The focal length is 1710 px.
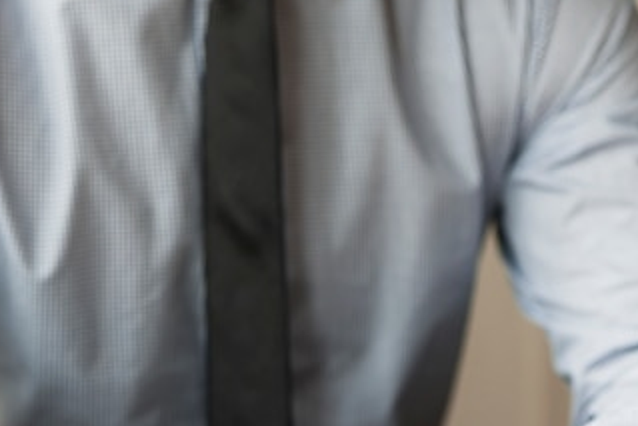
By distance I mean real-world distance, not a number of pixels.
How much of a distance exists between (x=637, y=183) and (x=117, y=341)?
465 millimetres

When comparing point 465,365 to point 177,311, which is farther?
point 465,365

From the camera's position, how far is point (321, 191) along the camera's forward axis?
4.97ft

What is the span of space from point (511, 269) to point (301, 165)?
0.79 ft

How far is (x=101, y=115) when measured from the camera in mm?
1442

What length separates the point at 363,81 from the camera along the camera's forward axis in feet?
5.00

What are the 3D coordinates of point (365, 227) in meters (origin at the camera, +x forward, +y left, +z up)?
(1.53, -0.04, -0.01)

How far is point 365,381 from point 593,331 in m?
0.22

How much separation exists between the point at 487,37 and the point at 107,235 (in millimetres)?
391

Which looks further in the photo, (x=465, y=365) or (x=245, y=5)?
(x=465, y=365)

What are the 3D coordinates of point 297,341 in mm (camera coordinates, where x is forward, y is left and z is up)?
(1524, 20, -114)

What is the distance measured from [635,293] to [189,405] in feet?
1.30

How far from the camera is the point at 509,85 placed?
1549mm

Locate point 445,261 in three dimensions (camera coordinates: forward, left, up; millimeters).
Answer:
(1563, -115, -44)

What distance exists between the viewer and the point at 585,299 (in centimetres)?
148

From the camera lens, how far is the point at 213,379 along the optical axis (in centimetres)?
144

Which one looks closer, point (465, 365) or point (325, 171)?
point (325, 171)

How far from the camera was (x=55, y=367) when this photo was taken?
4.74 feet

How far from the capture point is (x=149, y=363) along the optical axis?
1469 millimetres

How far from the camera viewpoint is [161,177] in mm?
1452

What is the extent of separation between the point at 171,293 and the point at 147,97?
0.17 meters
